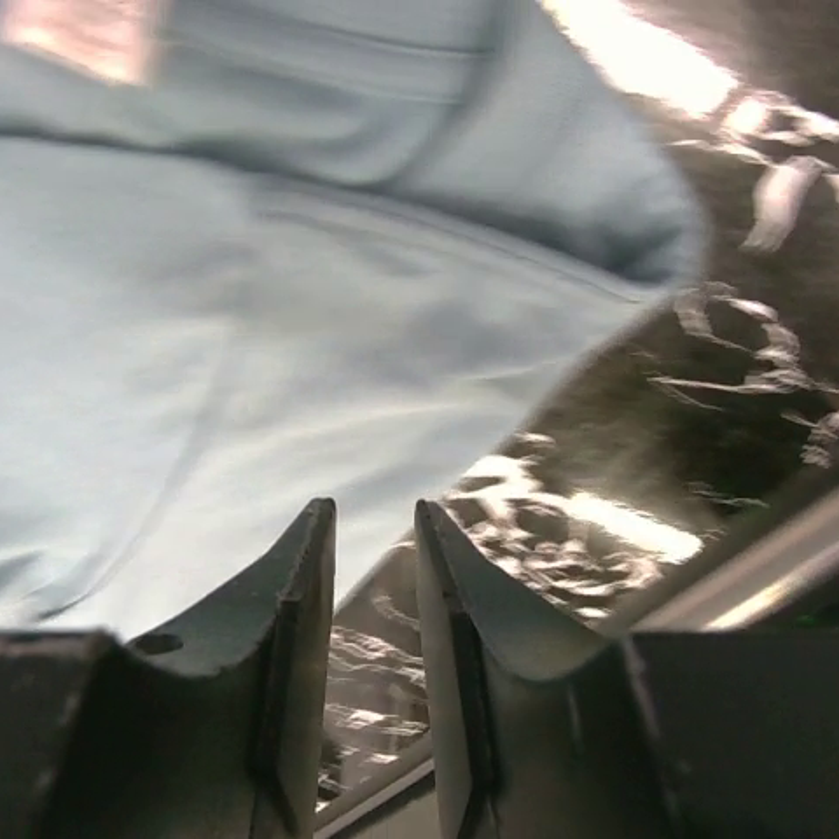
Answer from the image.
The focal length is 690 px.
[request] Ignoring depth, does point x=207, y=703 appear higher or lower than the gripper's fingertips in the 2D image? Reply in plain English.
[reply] Point x=207, y=703 is lower in the 2D image.
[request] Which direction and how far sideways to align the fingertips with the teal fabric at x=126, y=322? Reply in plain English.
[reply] 7.0 centimeters to the left to line up with the teal fabric.
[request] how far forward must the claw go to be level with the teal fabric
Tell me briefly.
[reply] 6.7 centimeters or so.
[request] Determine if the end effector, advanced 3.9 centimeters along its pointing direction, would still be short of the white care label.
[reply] Yes.
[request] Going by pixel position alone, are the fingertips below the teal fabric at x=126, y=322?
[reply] Yes.
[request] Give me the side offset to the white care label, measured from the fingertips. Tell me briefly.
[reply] Best guess: 5.7 centimeters to the left.
